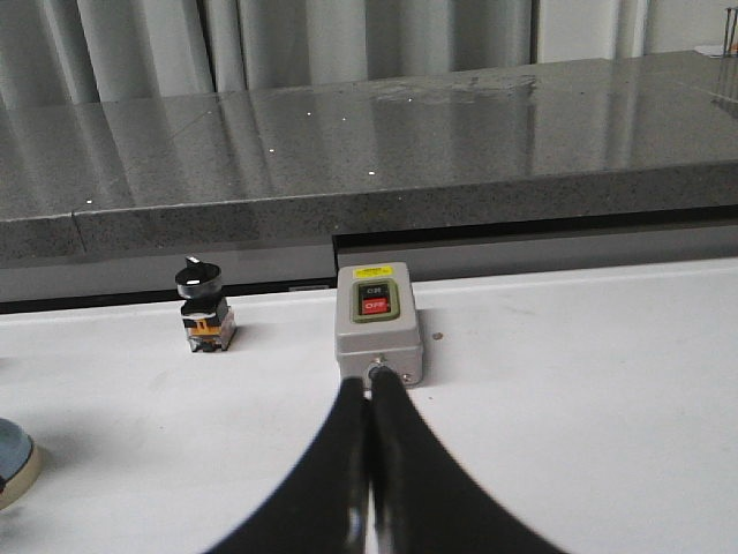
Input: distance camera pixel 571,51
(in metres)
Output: about 1.054 m
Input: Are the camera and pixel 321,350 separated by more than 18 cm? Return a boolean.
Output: true
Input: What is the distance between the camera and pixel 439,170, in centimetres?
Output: about 52.4 cm
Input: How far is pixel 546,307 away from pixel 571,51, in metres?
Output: about 0.753 m
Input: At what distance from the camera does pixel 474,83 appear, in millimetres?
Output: about 915 mm
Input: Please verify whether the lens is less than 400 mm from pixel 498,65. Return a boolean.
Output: false
